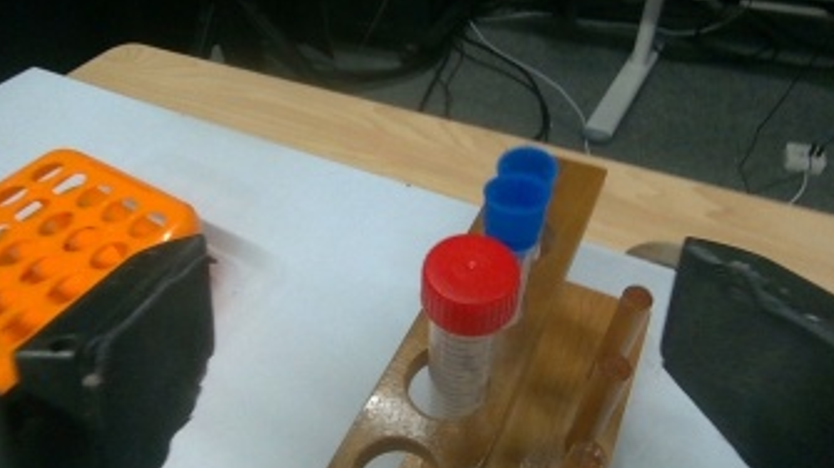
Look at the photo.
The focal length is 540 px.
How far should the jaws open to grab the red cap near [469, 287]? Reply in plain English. The real width of the red cap near [469, 287] is roughly 0.8 inches.
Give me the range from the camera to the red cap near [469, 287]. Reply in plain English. The red cap near [469, 287] appears at a camera distance of 4.4 inches.
